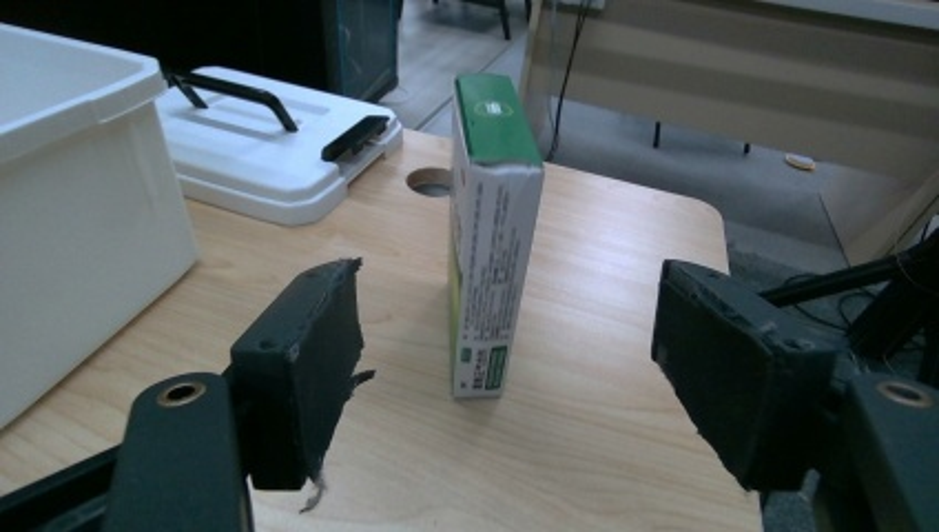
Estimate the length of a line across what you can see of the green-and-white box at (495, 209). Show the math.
True size ≈ 16.1 cm
Edges: (491, 396), (499, 77)
Apparent size = sqrt((499 - 491)^2 + (396 - 77)^2) = 319 px
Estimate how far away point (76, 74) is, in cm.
26.2
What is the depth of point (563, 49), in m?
1.357
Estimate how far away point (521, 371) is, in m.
0.278
